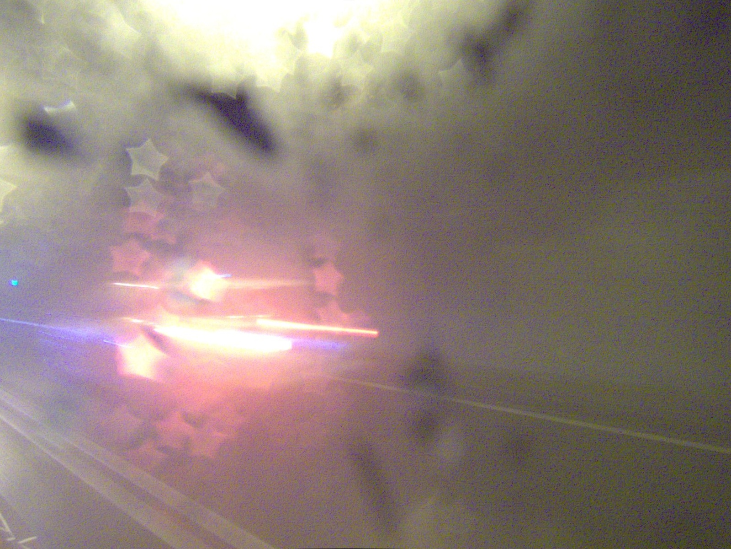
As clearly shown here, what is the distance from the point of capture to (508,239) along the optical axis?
6877 mm

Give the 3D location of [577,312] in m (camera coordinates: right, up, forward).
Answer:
(2.85, -0.49, 6.22)

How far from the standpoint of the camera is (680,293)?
18.1 ft

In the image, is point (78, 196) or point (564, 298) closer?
point (564, 298)

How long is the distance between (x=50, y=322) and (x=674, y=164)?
21.1 m

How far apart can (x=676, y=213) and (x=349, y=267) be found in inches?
207

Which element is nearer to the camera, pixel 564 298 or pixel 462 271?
pixel 564 298

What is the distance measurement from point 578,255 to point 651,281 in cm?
91

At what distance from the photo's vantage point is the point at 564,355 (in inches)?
246

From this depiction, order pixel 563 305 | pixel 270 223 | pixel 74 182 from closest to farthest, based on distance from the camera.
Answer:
pixel 563 305
pixel 270 223
pixel 74 182

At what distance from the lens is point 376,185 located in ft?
27.6

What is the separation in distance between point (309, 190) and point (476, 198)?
3.67m

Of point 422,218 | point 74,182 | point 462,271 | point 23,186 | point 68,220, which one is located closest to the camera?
point 462,271

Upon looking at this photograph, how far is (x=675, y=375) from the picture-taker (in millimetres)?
5405

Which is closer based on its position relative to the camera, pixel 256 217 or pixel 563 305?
pixel 563 305

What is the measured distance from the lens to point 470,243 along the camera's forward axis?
23.9 ft

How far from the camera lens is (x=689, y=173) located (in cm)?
546

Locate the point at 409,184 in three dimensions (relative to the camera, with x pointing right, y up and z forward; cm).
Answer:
(76, 152, 790)

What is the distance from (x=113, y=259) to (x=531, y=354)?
20.5 metres

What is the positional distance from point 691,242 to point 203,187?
10.3 metres

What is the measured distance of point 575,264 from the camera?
629 cm

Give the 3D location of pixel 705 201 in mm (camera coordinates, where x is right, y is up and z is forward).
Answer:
(3918, 817, 5375)

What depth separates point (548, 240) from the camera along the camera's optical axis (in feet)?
21.4
